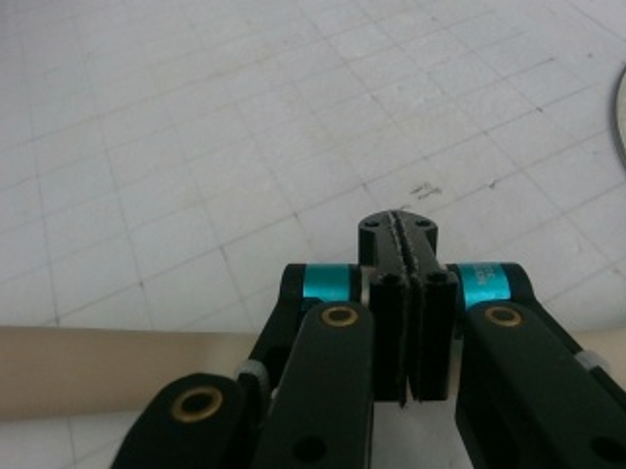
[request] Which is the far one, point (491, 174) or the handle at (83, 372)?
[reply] Point (491, 174) is more distant.
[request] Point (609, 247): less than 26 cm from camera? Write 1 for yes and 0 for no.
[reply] 1
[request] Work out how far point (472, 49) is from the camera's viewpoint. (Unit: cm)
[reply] It's roughly 16.6 cm from the lens.
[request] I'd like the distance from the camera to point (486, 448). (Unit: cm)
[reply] The depth is 6.2 cm.
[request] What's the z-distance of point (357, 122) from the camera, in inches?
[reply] Looks like 5.9 in.
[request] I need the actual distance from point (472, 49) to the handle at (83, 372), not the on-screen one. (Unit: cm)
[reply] Somewhere around 16.9 cm.
